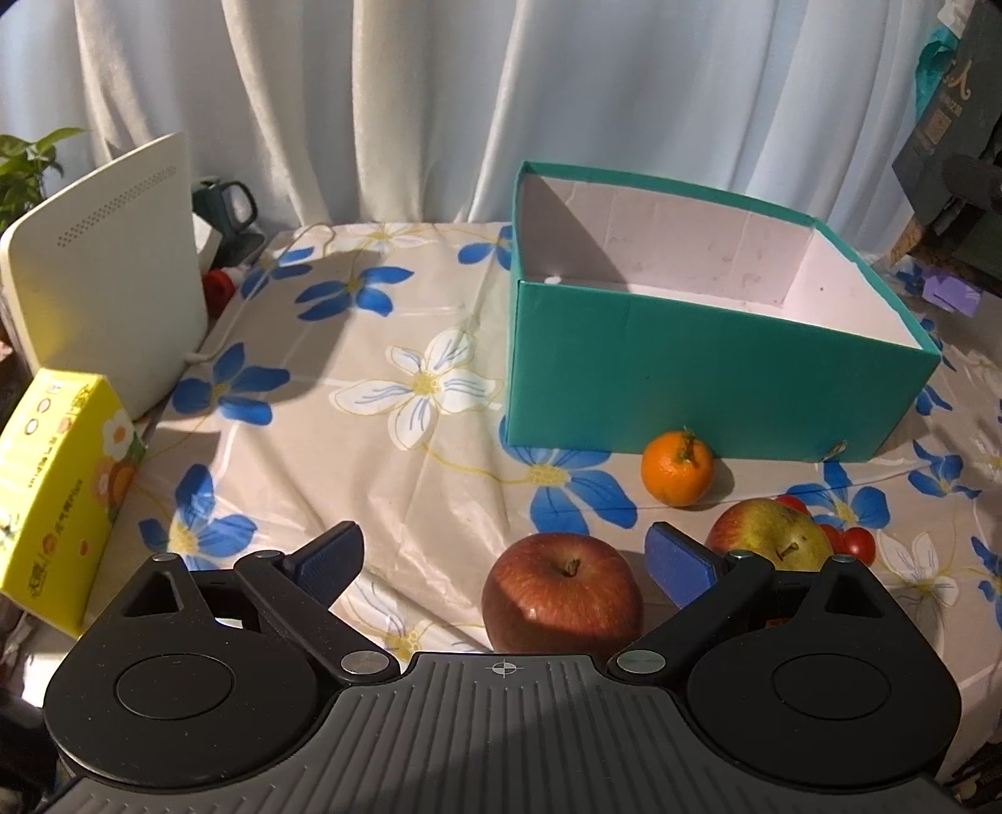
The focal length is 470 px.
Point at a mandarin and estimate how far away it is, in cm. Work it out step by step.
Position in the image: (677, 467)
Endpoints: (655, 499), (698, 439)
Apparent size = √((698 − 655)² + (499 − 439)²) = 74 px
Real size ≈ 3.9 cm
Distance from the camera = focal length × real size / apparent size = 470 × 3.9 / 74 = 24.8 cm
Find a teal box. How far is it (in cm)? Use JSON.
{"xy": [689, 370], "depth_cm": 22.3}
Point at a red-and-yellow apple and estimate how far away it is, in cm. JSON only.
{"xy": [768, 533], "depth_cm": 17.5}
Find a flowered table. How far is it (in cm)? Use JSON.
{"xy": [376, 351], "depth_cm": 32.7}
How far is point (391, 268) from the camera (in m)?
0.411
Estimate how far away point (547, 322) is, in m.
0.210
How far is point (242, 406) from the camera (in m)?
0.282
